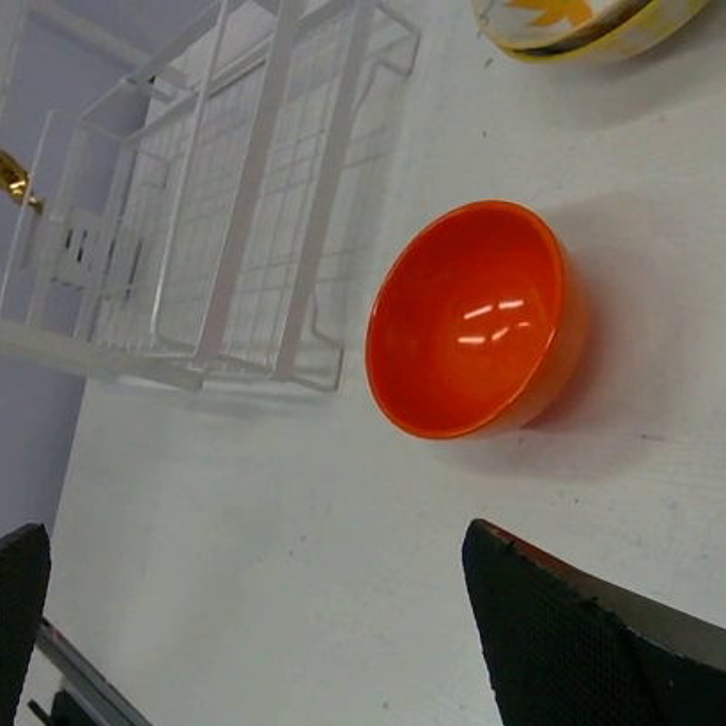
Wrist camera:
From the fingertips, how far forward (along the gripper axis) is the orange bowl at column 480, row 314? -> roughly 183 mm
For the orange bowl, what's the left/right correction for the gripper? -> right 108 mm
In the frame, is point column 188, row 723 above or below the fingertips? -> below
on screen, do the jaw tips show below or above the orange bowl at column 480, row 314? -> below
